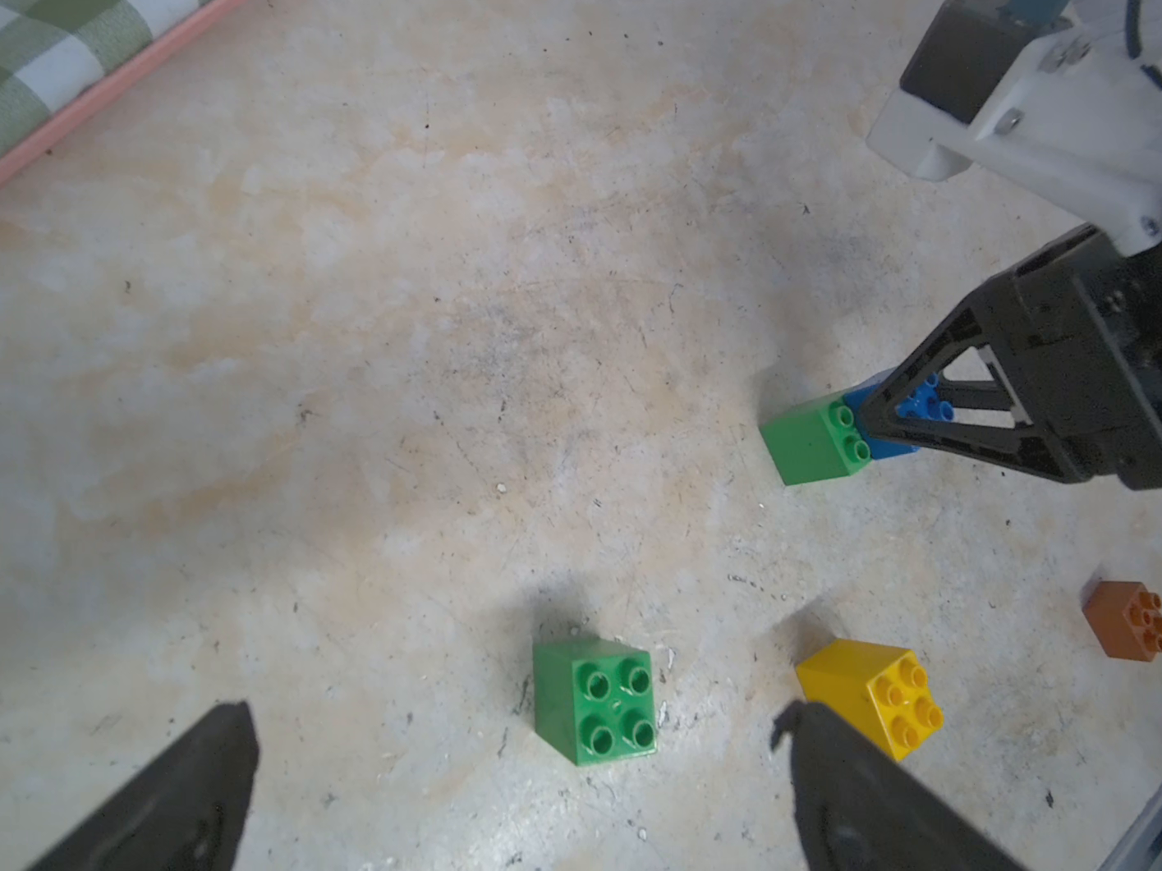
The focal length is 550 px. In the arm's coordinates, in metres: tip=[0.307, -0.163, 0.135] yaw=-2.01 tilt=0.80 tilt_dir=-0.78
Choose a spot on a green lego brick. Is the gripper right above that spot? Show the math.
Green lego brick: pixel (596, 725)
Where the gripper would land: (397, 641)
Offset right in the picture ≈ 0.062 m
Offset up in the picture ≈ -0.023 m
Picture right, in the arm's axes = (cos(yaw), sin(yaw)) = (cos(-2.01), sin(-2.01)) = (-0.425, -0.905)
Picture up, in the arm's axes = (-sin(yaw), cos(yaw)) = (0.905, -0.425)
Move = offset right * picture right + offset up * picture up = 0.062 * (-0.425, -0.905) + (-0.023) * (0.905, -0.425) = (-0.047, -0.046) m
New position = tip + move = (0.307, -0.163) + (-0.047, -0.046) = (0.260, -0.209) m
Length of the move = sqrt((-0.047)^2 + (-0.046)^2) = 0.066 m
Lined up (within 0.02 m)? 0.066 >= 0.02, so no
